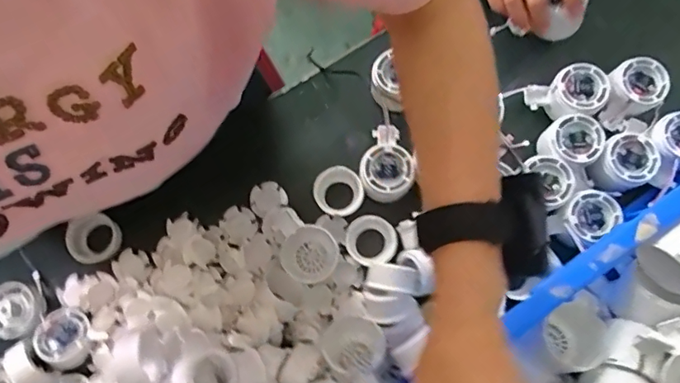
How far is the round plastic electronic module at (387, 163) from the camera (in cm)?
55.6
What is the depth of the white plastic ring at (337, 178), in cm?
57.3
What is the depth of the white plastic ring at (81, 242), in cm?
56.2
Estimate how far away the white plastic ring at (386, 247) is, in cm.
56.1
